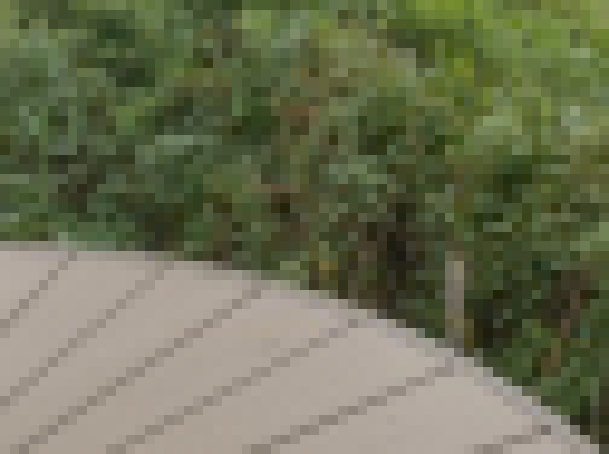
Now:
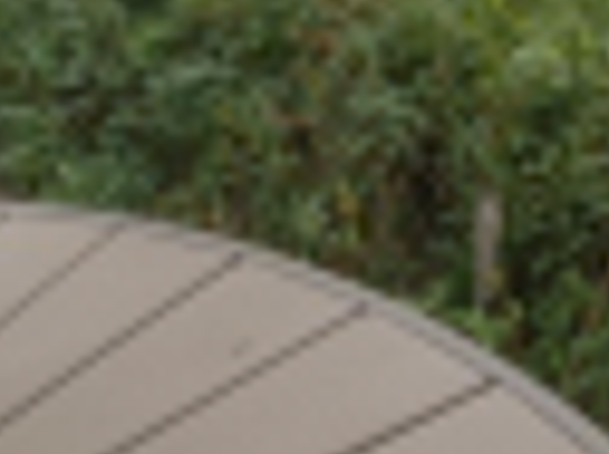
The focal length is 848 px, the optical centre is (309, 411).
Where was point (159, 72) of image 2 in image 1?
[148, 141]
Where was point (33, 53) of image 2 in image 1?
[32, 121]
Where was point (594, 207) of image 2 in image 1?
[552, 262]
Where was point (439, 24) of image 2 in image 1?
[411, 97]
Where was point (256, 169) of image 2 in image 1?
[238, 235]
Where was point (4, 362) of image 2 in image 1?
[97, 356]
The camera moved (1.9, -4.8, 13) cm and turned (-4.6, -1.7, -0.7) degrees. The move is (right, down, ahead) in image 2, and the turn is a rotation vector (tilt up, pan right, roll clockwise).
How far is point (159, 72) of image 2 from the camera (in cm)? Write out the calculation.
In image 1: (148, 141)
Lens distortion: too large to triangulate
Depth ≈ 201.5 cm
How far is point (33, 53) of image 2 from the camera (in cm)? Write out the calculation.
In image 1: (32, 121)
Lens distortion: too large to triangulate
Depth ≈ 197.9 cm
